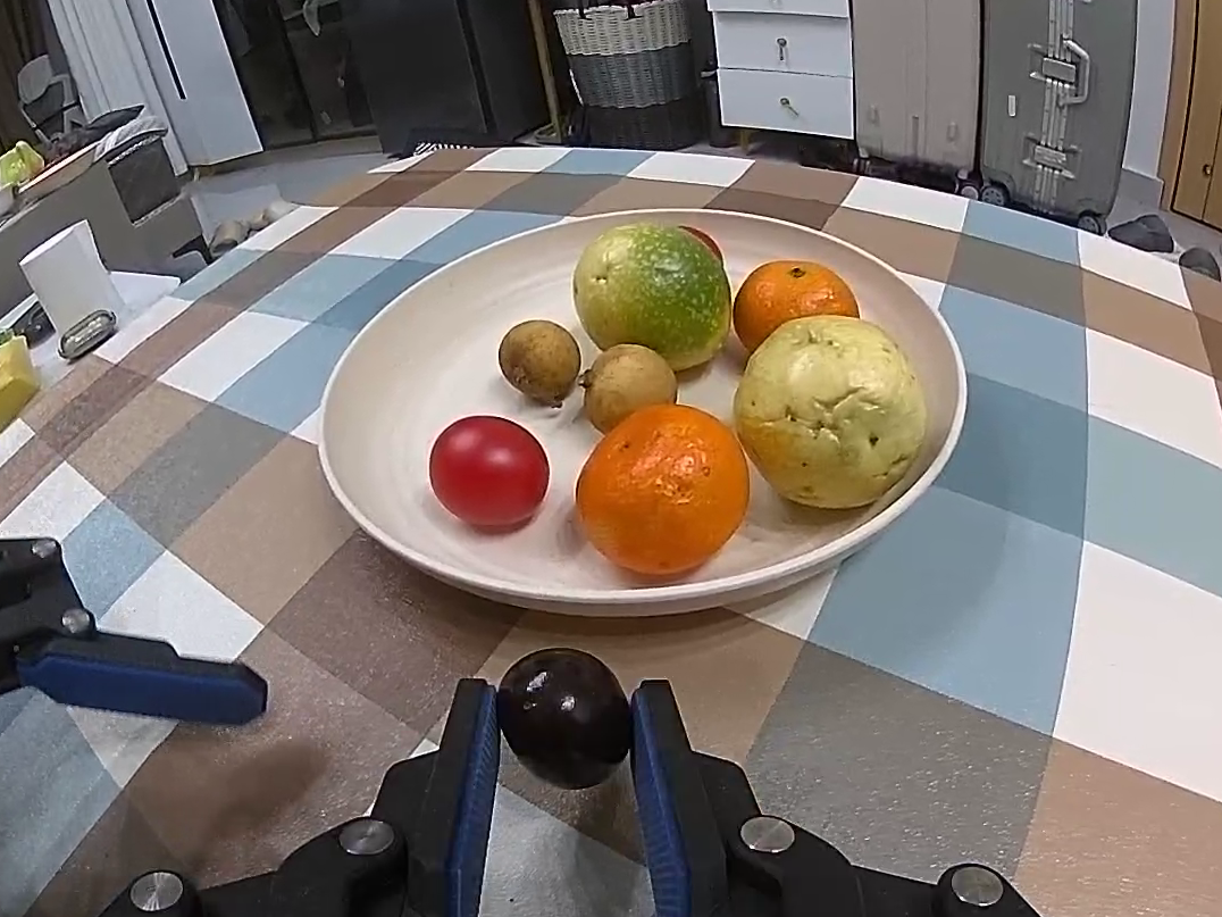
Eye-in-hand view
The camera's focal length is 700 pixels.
Prompt: If the pale guava's image x-coordinate (increasing rightward) were mistakenly reported using the small dark purple fruit @ column 565, row 728's, would the value be too small or too large?
Response: Too small

Prompt: Which of the small dark purple fruit @ column 565, row 728 or the pale guava would a wiper moving downward from the image's top border reach sooner?
Response: The pale guava

Prompt: If a robot misplaced the small dark purple fruit @ column 565, row 728 onto the pale guava's location, which direction in the image fixes it, left or right?
Response: Left

Prompt: Pulled directly away from the camera, would the small dark purple fruit @ column 565, row 728 lead the way ahead of the red tomato @ column 487, row 470?
Response: No

